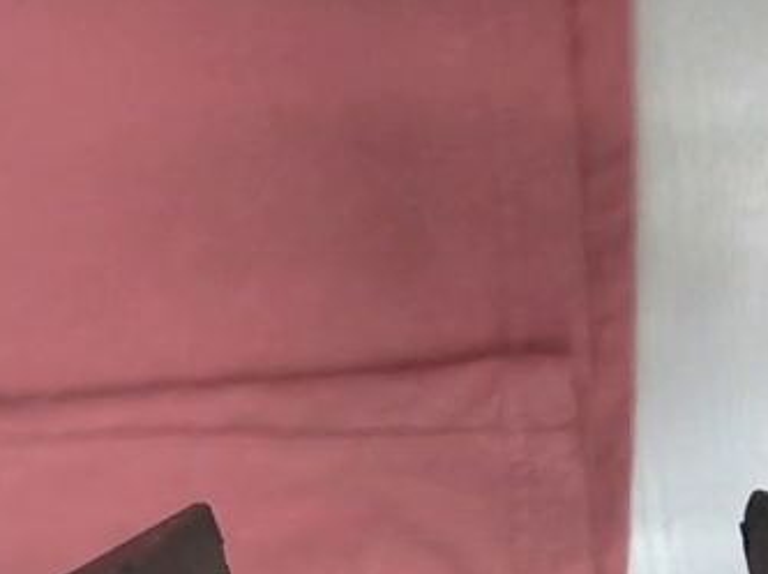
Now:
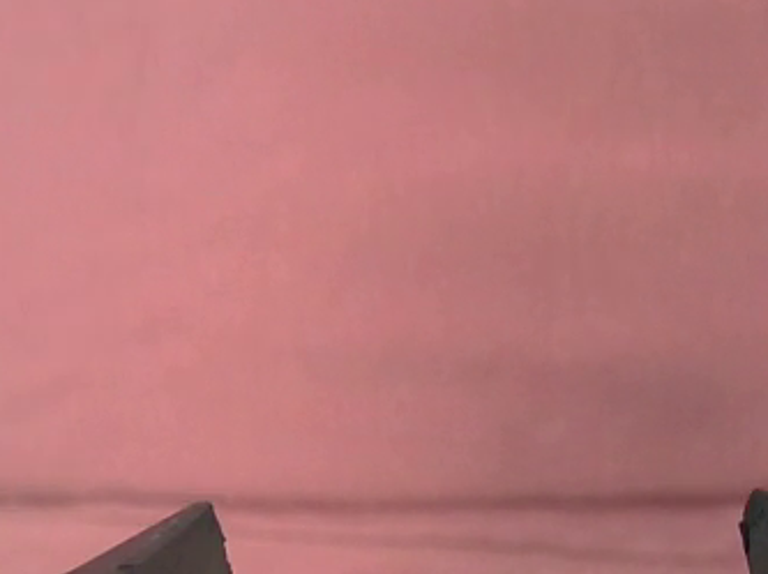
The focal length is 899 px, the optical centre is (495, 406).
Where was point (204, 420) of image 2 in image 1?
out of view
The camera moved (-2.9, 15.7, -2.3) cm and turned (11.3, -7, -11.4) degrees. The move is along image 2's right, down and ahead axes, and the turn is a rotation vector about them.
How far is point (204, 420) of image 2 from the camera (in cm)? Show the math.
In image 1: out of view, so can't triangulate
Depth: about 30.3 cm
